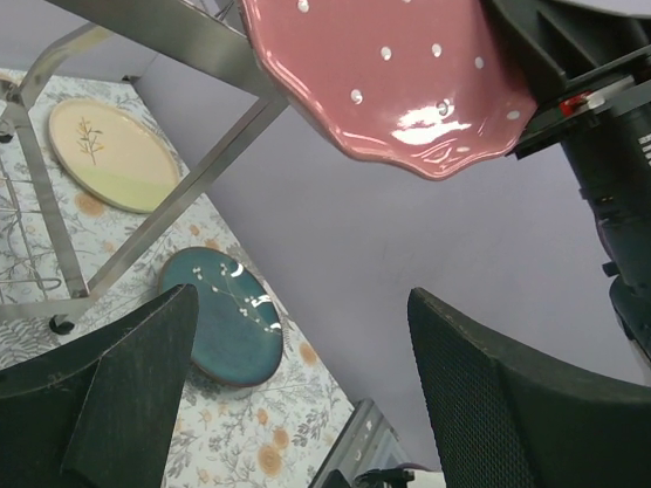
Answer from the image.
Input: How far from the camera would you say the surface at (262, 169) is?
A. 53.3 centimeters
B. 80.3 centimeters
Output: B. 80.3 centimeters
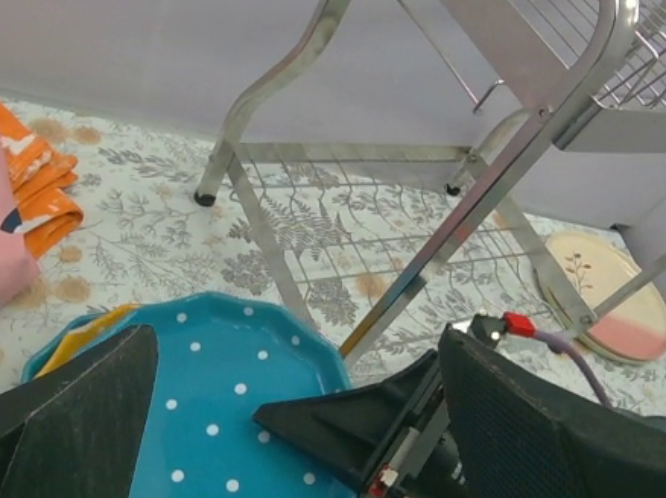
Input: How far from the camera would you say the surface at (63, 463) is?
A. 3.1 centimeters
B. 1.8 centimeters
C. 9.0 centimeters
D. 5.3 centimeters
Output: C. 9.0 centimeters
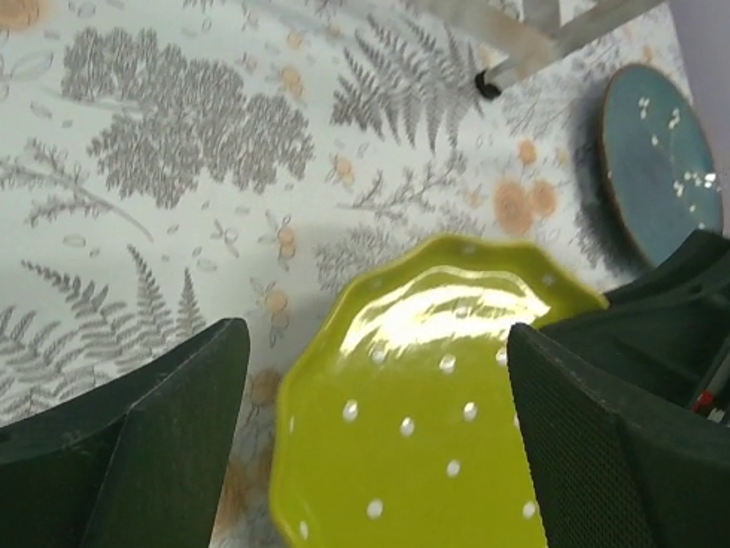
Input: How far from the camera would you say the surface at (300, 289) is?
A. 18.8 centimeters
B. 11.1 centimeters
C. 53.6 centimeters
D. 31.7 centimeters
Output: D. 31.7 centimeters
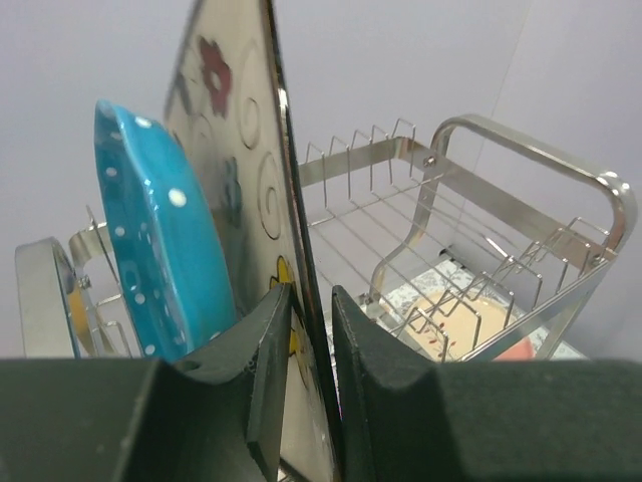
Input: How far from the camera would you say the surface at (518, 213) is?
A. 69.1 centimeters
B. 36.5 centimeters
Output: B. 36.5 centimeters
